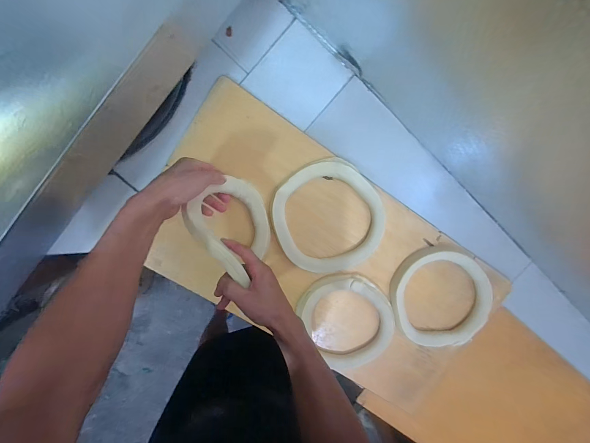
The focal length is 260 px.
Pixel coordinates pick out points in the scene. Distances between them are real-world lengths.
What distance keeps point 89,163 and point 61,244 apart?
24.0 cm

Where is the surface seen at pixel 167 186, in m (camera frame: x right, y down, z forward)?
(-0.181, -0.050, 0.364)

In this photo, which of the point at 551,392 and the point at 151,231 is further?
the point at 551,392

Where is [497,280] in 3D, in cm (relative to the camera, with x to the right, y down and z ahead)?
(48.6, 14.2, 61.3)

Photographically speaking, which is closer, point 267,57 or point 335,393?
point 335,393

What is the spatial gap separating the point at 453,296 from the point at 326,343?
1.058 feet

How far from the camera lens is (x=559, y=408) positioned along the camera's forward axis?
70.1cm

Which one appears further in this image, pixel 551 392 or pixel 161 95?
pixel 551 392

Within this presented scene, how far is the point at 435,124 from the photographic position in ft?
1.67

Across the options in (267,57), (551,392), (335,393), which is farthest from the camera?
(551,392)

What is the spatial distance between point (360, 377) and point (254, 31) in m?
0.79

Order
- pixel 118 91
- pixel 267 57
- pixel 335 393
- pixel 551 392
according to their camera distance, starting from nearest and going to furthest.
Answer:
1. pixel 118 91
2. pixel 335 393
3. pixel 267 57
4. pixel 551 392

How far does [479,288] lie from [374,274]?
249mm

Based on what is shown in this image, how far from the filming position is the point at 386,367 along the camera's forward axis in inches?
24.27

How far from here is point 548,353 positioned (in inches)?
26.17

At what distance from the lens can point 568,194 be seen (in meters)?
0.54

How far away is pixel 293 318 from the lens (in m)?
0.41

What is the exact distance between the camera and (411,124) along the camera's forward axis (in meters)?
0.54

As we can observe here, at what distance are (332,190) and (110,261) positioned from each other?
1.322 feet

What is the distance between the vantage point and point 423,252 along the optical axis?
593 millimetres

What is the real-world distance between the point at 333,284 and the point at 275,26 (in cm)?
53.8

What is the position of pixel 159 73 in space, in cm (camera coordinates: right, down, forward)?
(-18.8, -20.6, 35.5)

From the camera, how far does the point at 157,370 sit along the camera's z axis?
1.44m
